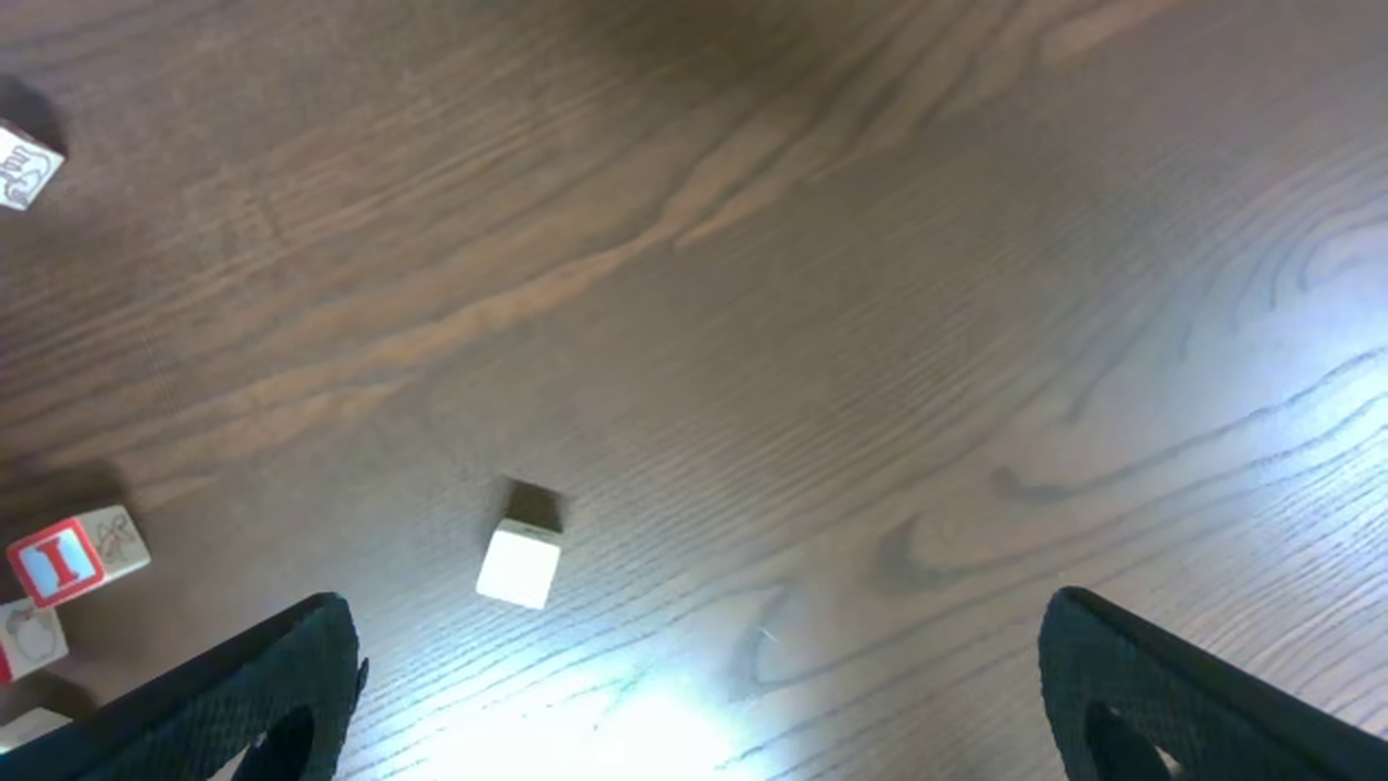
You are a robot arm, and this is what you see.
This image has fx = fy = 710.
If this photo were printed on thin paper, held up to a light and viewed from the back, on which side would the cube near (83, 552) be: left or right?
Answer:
right
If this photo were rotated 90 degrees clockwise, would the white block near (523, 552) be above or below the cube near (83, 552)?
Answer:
below
